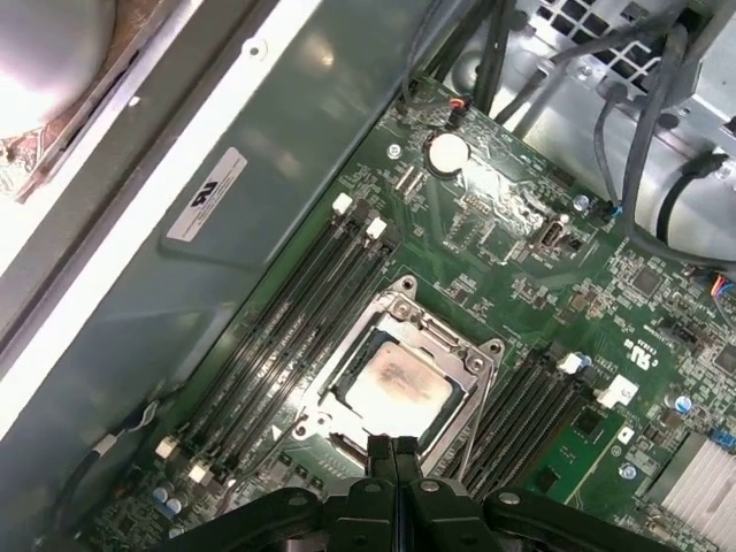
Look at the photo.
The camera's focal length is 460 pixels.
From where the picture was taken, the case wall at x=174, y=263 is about 14 centimeters away.
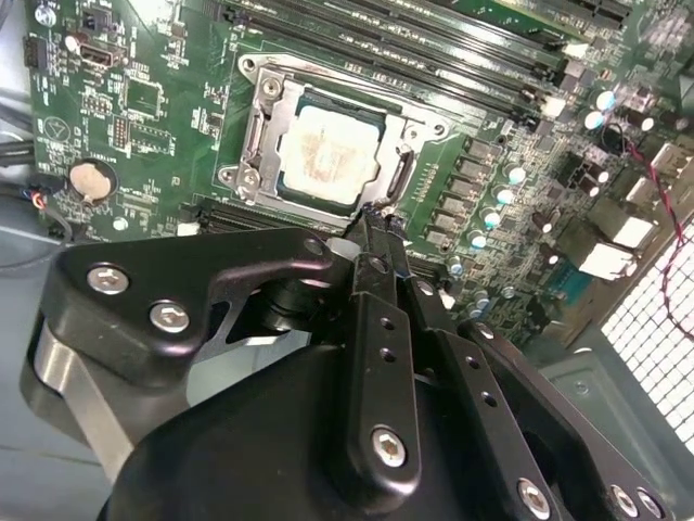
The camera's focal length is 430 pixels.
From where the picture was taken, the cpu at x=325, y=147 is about 21 centimeters away.
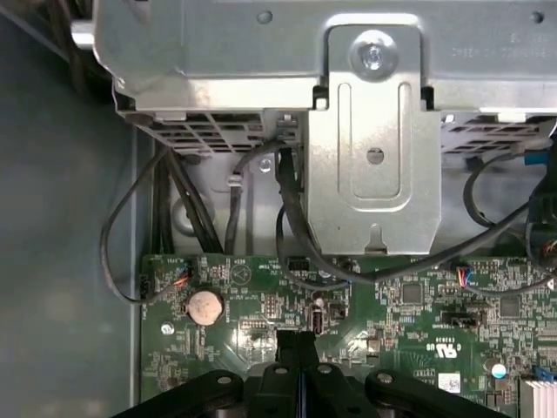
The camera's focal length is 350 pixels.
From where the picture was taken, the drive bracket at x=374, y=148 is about 13 centimeters away.
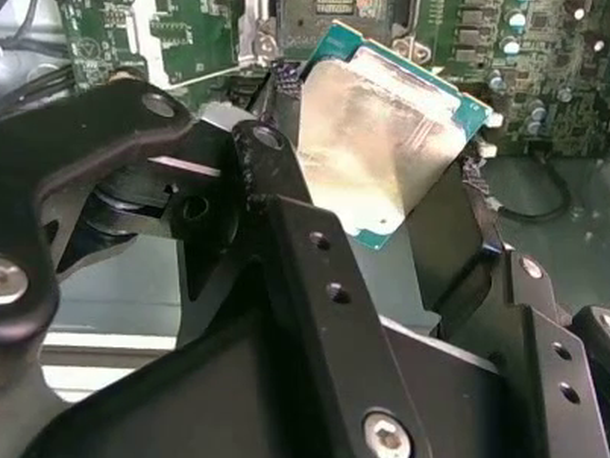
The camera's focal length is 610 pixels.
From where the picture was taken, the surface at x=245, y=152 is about 11 centimeters away.
